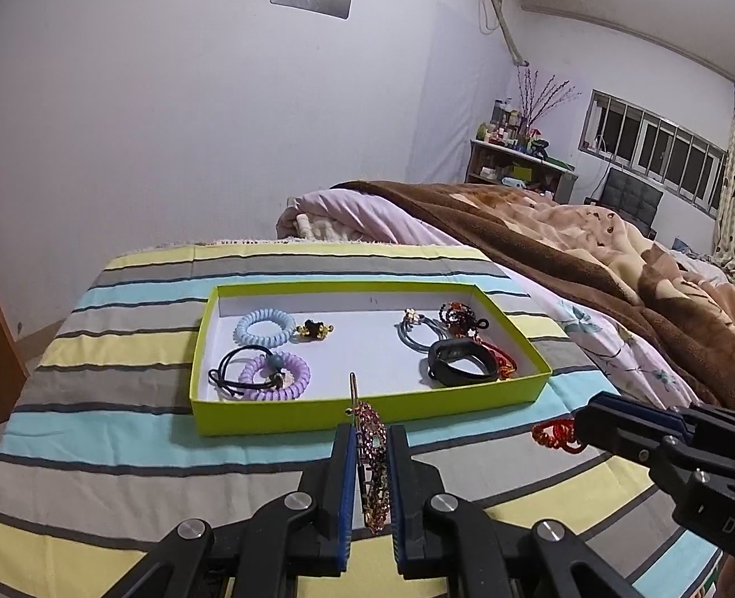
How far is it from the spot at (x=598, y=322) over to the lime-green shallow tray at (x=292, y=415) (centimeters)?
approx. 55.5 cm
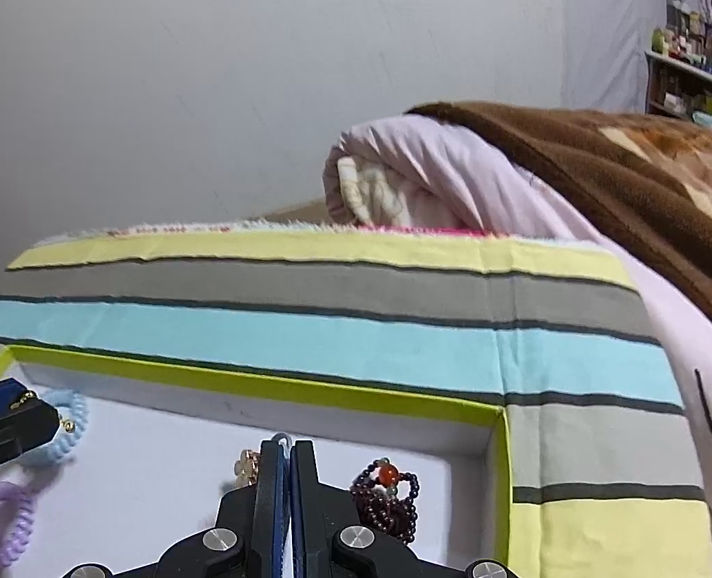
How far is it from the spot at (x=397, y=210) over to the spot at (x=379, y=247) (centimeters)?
approx. 23.4 cm
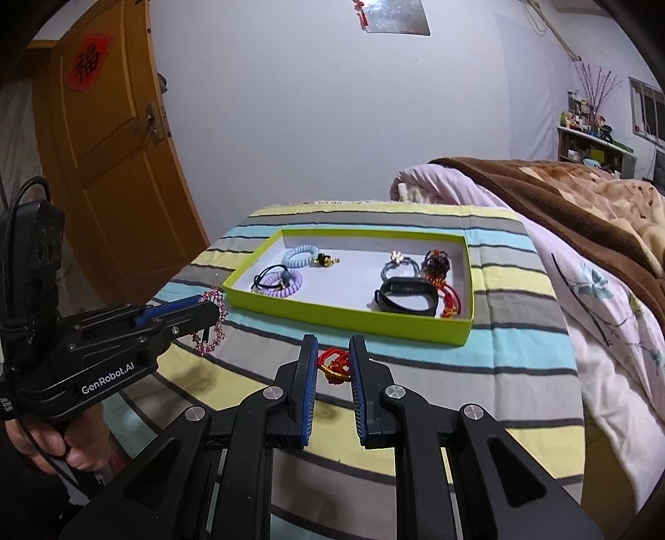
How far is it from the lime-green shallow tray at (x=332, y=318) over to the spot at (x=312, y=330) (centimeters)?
approx. 2.9 cm
